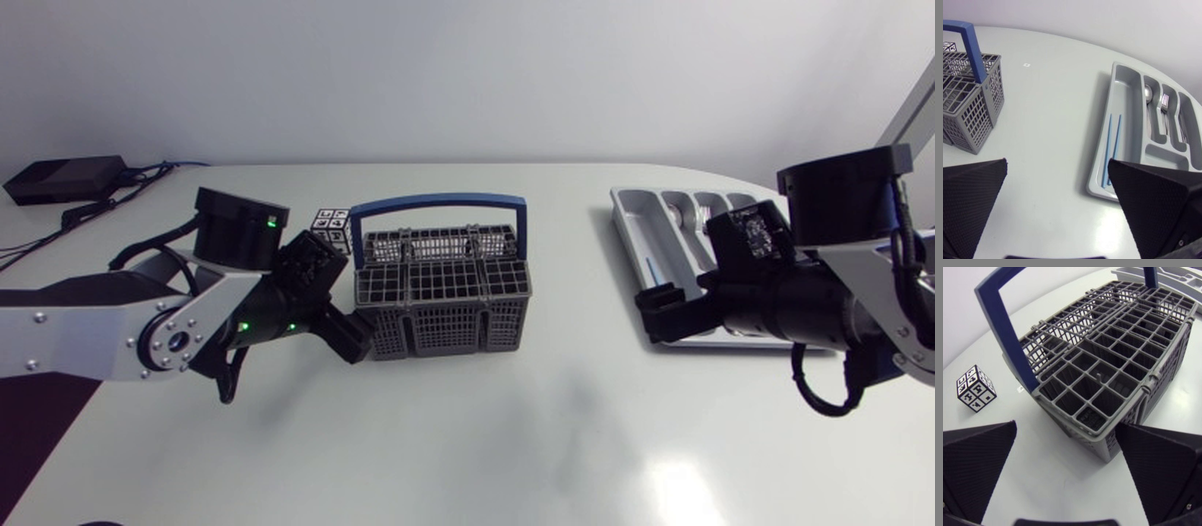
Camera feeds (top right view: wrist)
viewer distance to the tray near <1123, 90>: 0.447 m
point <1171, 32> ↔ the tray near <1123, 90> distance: 0.363 m
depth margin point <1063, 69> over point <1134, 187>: 0.376 m
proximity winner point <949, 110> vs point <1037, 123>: point <949, 110>
